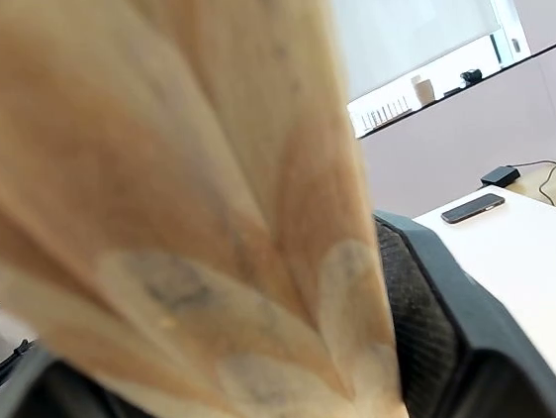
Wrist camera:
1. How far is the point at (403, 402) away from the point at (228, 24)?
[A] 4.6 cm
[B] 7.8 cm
B
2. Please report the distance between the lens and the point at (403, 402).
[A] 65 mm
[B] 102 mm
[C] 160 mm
A
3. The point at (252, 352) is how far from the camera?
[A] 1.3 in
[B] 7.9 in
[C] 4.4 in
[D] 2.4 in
D
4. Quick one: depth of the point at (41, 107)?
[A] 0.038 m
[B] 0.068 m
A
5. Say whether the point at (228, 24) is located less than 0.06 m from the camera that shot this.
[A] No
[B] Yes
B
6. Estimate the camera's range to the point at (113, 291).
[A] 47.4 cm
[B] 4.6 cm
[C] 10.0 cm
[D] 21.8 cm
B
